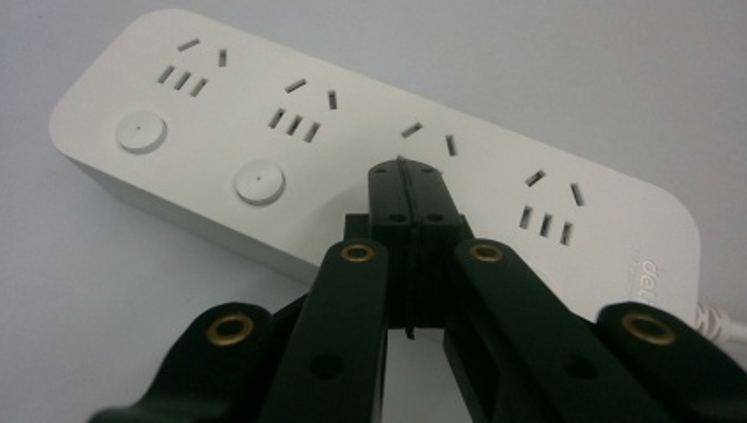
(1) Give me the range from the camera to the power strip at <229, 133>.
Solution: The power strip at <229, 133> sits about 4.9 in away.
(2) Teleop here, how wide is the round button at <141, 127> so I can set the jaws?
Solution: Close to 0.6 in.
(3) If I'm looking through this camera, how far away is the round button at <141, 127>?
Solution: It's 4.7 in away.
